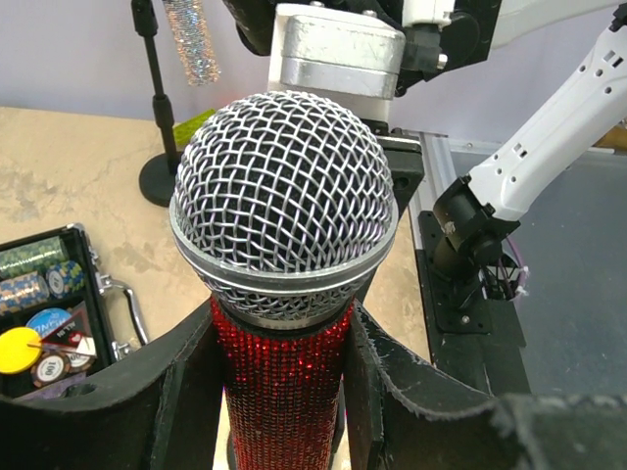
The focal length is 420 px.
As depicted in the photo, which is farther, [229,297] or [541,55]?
[541,55]

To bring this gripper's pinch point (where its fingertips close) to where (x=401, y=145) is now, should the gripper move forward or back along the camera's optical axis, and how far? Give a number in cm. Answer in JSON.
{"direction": "forward", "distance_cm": 5.1}

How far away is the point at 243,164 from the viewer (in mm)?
83

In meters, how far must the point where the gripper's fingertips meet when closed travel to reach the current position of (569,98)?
0.379

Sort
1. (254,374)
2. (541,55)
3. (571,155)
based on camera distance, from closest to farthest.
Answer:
(254,374) → (571,155) → (541,55)

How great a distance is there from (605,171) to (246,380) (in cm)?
86.4

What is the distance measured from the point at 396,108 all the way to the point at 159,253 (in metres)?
0.471

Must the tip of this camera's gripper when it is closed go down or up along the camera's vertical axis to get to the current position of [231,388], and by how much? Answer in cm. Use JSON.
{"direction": "down", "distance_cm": 2.2}

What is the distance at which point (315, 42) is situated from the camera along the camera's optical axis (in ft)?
0.460

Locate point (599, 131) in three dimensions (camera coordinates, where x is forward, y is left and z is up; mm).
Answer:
(390, -264, 95)

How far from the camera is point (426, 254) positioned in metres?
0.602

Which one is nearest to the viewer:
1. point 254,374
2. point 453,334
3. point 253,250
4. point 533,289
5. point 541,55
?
point 253,250

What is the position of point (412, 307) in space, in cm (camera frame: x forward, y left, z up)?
(55.5, -13.0, -9.6)

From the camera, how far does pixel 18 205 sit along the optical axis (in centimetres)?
58.6

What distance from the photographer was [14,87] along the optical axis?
0.716m

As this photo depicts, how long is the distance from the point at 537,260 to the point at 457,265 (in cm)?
16.0

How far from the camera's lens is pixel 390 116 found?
2.498ft

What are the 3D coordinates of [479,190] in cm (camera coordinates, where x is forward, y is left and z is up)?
(46.7, -18.3, 4.9)

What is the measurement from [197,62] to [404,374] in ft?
1.598

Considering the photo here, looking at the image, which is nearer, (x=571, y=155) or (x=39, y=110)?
(x=571, y=155)

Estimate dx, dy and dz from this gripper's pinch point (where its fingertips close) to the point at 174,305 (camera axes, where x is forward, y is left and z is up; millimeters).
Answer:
(369, 162, -62)

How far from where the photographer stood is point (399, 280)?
0.579 meters

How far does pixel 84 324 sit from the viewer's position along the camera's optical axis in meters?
0.469

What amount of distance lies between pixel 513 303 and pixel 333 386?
513mm

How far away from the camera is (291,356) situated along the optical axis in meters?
0.111

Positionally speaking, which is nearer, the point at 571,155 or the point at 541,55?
the point at 571,155

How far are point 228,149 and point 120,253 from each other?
0.530 meters
